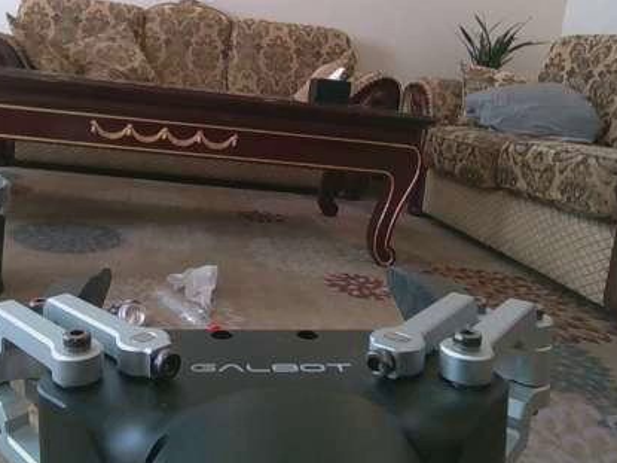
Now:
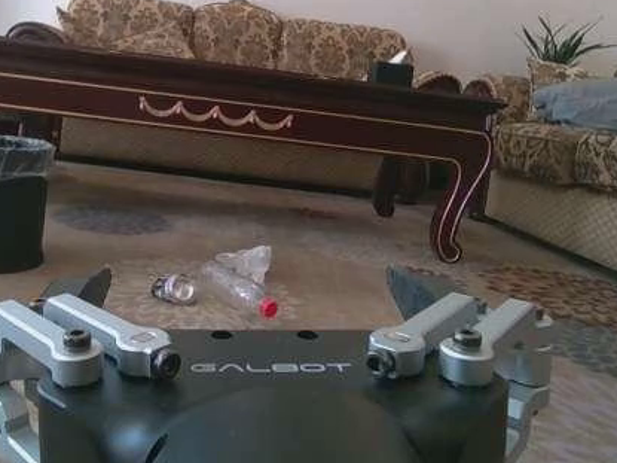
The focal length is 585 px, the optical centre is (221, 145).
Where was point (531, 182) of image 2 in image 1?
[461, 183]
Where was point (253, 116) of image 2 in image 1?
[200, 137]
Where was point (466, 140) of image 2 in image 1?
[398, 153]
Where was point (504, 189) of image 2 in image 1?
[439, 188]
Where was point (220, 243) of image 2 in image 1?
[172, 257]
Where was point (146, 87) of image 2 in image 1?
[97, 110]
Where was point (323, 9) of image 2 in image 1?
[271, 8]
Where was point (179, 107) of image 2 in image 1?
[129, 130]
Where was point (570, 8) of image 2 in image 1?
[504, 5]
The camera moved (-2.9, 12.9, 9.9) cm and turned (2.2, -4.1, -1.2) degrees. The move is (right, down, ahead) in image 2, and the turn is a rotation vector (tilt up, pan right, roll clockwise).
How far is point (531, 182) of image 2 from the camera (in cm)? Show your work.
Match in image 1: (461, 183)
Lens distortion: small
Corrected for the turn = (461, 183) rotated by (-2.2, 4.1, 1.2) degrees = (511, 213)
Parallax in y = 213 - 182 = 31 px
Pixels from centre = 213 - 145 = 68 px
Depth = (focal length × move down - pixels from centre × move ahead) / parallax = (585 × 12.9 - 68 × 9.9) / 31 = (7546.5 - 673.2) / 31 = 6873.3 / 31 = 221.7 cm
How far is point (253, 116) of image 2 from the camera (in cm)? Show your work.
Match in image 1: (200, 137)
Lens distortion: small
Corrected for the turn = (200, 137) rotated by (-2.2, 4.1, 1.2) degrees = (242, 159)
Parallax in y = 159 - 116 = 43 px
Pixels from centre = 159 - 145 = 14 px
Depth = (focal length × move down - pixels from centre × move ahead) / parallax = (585 × 12.9 - 14 × 9.9) / 43 = (7546.5 - 138.6) / 43 = 7407.9 / 43 = 172.3 cm
